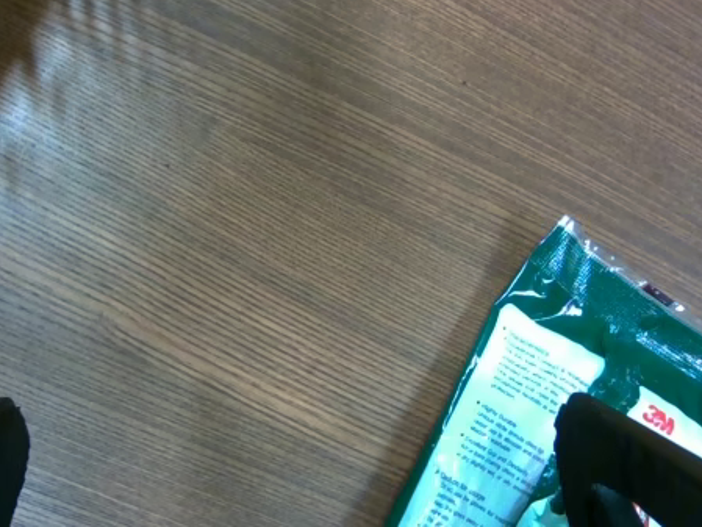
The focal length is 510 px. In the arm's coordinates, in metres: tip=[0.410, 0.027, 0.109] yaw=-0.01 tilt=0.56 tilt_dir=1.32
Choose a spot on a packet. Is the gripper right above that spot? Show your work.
Packet: at (588, 332)
Going straight down, the gripper lands at: (247, 350)
Error right in the image ≈ 0.150 m
Error up in the image ≈ 0.007 m
Image right, in the arm's axes = (cos(yaw), sin(yaw)) = (cos(-0.01), sin(-0.01)) = (1.000, -0.010)
Image up, in the arm's axes = (-sin(yaw), cos(yaw)) = (0.010, 1.000)
Move = error right × image right + error up × image up = 0.150 × (1.000, -0.010) + 0.007 × (0.010, 1.000) = (0.150, 0.005) m
Goal = tip + move = (0.410, 0.027) + (0.150, 0.005) = (0.560, 0.032) m
Length of the move = √(0.150² + 0.005²) = 0.150 m
Lined up (within 0.02 m)? 0.150 ≥ 0.02, so no
